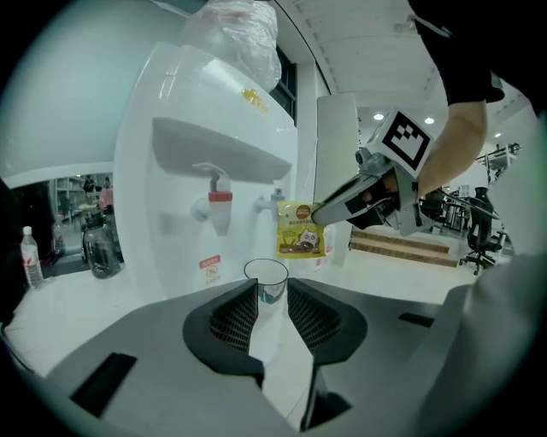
Query: I'm about to grab the yellow sachet at (x=299, y=232). How wide is it? (in metres)
Result: 0.077
Query: What is the distance between the camera and the yellow sachet at (x=299, y=232)? (in metres)
Result: 0.206
